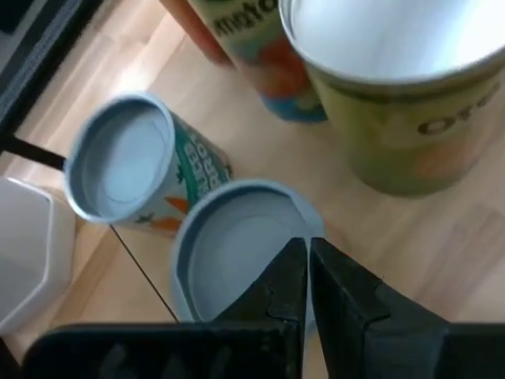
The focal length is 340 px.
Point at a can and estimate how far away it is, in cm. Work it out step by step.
Position in the image: (145, 166)
Edge pixels: (99, 222), (182, 120)
Apparent size = sqrt((182 - 99)**2 + (222 - 120)**2) = 132 px
Actual size ~ 6.2 cm
Distance from the camera = focal length * actual size / apparent size = 340 * 6.2 / 132 = 16.0 cm
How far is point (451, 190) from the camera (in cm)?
21.1
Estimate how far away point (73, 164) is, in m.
0.173
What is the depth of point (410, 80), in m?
0.088
